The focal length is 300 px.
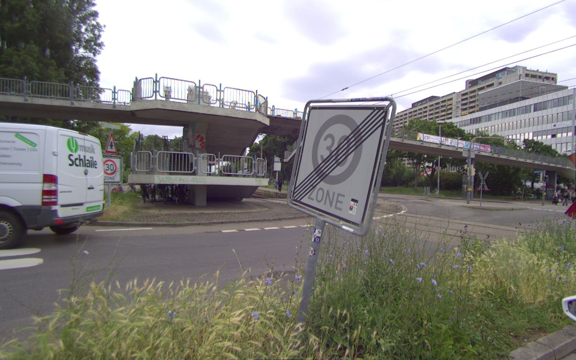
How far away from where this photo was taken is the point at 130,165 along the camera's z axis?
12.1m

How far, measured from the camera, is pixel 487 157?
127ft

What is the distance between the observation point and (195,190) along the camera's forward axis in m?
14.3

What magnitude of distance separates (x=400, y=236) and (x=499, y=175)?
59480 millimetres

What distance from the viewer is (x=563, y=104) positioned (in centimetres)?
7552

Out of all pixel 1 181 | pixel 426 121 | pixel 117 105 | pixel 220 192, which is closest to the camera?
pixel 1 181

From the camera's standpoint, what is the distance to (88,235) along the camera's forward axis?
7025 mm

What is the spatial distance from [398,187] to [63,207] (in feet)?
230

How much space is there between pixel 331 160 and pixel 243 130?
14017mm

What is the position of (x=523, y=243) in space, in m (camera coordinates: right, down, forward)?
(3.42, 0.86, 4.33)

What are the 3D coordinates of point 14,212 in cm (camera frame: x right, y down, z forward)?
(-512, 55, 549)

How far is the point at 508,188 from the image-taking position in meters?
57.0

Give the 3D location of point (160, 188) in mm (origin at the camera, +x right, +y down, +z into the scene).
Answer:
(-6463, 293, 14670)

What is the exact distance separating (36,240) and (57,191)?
53.6 inches

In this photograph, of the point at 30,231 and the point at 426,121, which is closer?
the point at 30,231

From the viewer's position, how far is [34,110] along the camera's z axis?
59.1 ft

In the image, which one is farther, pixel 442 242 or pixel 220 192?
pixel 220 192

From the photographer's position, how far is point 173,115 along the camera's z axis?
13.3 meters

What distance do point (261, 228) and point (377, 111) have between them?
25.1 feet

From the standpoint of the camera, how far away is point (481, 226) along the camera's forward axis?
437 inches

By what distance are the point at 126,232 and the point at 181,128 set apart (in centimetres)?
1579

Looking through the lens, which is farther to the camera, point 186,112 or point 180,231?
point 186,112

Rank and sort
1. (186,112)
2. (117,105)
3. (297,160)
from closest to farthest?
1. (297,160)
2. (186,112)
3. (117,105)
